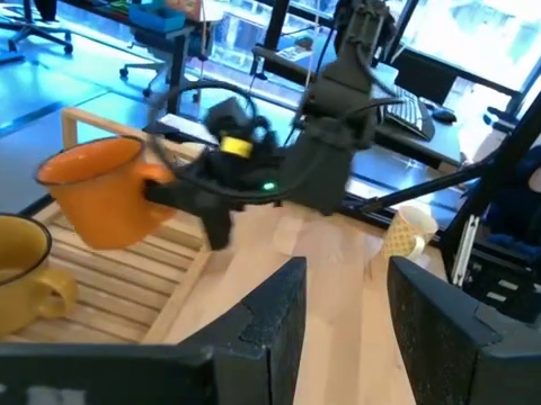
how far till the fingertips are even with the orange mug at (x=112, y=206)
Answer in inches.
about 10.3 inches
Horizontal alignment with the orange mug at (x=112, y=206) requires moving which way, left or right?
left
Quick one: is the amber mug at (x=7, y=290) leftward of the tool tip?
yes
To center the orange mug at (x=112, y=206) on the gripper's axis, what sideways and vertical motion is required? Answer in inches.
8.7 inches to the left and 2.9 inches down
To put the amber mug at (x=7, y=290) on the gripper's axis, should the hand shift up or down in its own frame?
down
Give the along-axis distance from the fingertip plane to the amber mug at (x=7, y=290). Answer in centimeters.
about 21.9 centimeters
